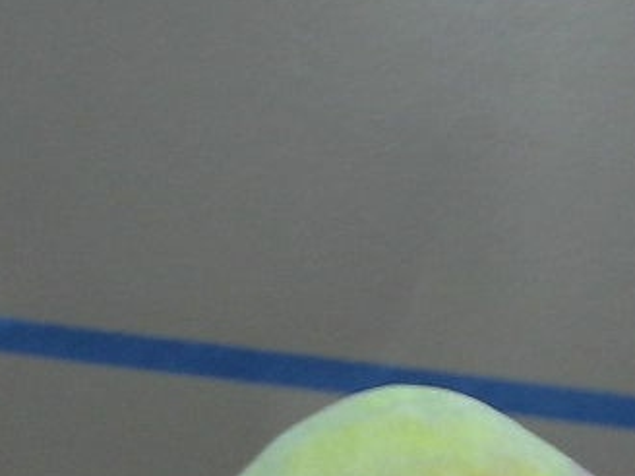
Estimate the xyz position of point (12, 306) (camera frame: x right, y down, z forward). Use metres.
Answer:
(-0.093, 0.021, 0.279)

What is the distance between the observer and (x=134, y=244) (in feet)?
0.924

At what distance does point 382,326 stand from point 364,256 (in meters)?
0.022

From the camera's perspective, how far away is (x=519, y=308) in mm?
284

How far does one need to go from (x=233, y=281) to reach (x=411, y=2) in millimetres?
106

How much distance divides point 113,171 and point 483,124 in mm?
118

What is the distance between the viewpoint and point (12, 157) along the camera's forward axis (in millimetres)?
280

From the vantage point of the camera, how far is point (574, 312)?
28.5cm

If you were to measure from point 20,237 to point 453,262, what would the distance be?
0.443 feet

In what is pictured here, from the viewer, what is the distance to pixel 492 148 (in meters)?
0.286

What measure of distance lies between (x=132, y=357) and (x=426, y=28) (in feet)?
0.457

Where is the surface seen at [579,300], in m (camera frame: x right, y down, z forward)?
(0.084, 0.020, 0.285)

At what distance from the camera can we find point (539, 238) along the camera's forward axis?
0.286 metres

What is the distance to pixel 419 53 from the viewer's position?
284 mm

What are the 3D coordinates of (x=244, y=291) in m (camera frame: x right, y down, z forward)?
(-0.022, 0.016, 0.282)

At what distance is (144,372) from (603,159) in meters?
0.161

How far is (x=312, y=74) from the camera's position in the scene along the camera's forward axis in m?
0.284

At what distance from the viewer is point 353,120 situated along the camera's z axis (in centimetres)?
28.4
